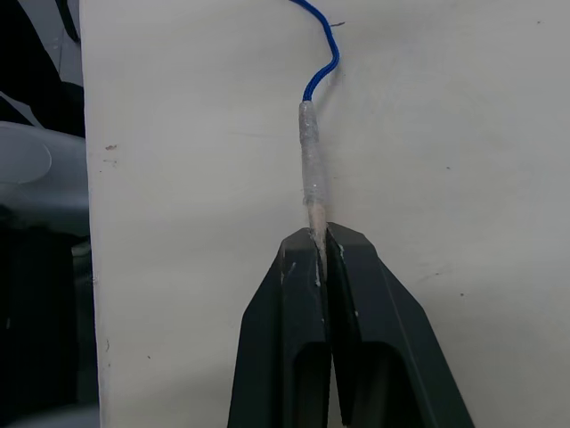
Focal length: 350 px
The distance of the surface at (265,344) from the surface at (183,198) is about 0.064 metres.
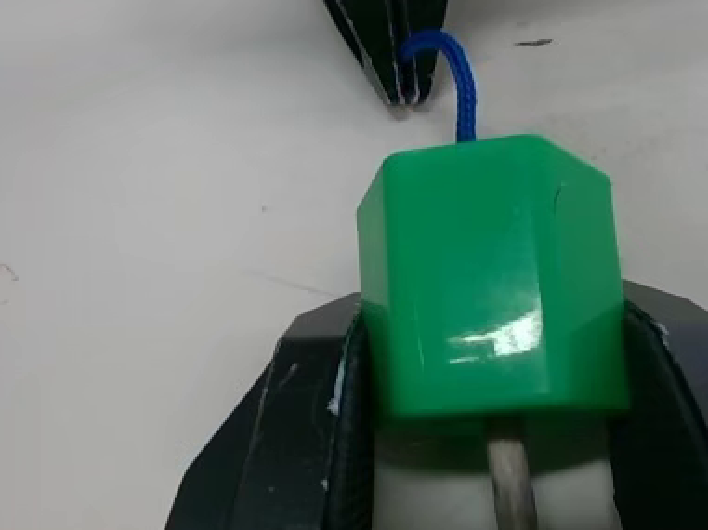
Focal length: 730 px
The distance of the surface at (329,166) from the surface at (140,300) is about 0.035 metres.
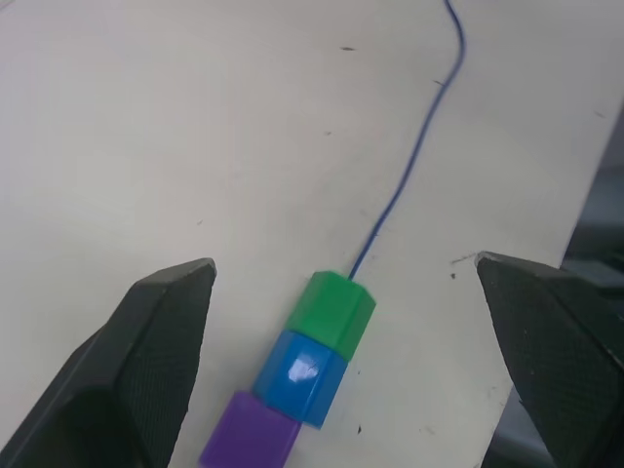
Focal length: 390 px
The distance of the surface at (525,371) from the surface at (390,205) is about 0.127 metres.
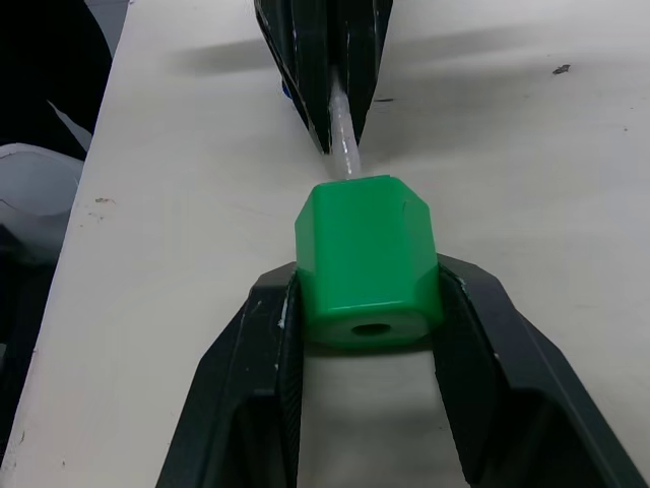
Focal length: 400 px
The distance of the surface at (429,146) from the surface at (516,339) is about 0.071 metres.
